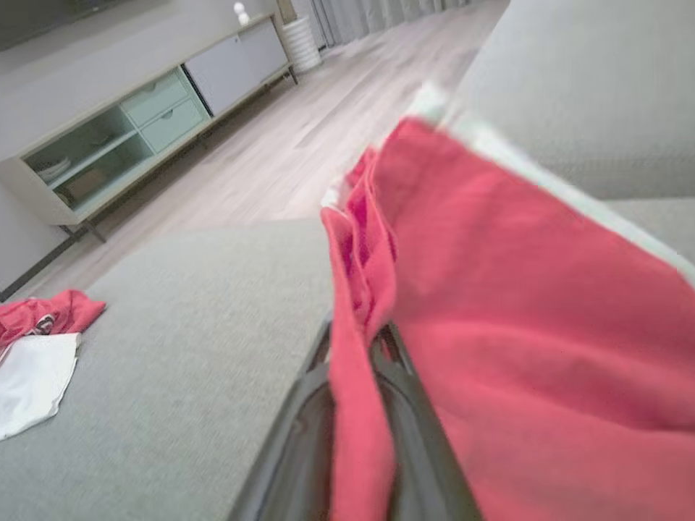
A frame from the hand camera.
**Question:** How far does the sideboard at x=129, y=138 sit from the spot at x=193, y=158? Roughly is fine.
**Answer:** 46 cm

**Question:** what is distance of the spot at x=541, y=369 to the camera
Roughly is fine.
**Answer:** 14 cm

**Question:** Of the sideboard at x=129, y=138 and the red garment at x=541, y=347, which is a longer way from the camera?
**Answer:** The sideboard

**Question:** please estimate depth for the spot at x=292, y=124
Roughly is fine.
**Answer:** 213 cm

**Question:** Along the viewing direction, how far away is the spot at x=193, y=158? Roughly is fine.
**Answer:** 240 cm

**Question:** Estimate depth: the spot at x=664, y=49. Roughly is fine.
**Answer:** 44 cm

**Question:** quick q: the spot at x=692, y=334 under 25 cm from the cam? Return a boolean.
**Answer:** True

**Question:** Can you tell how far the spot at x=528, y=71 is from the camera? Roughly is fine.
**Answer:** 55 cm

